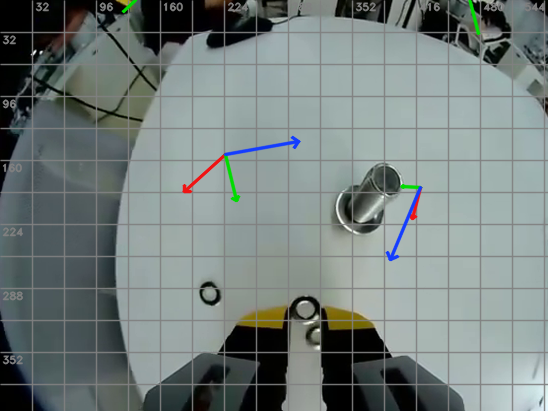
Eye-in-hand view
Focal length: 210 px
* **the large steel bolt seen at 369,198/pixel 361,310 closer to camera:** the large steel bolt seen at 369,198
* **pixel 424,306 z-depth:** 12.0 centimeters
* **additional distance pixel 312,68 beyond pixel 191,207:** 4.1 centimeters
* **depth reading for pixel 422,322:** 11.6 centimeters
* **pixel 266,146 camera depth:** 18.0 centimeters
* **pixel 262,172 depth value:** 17.2 centimeters
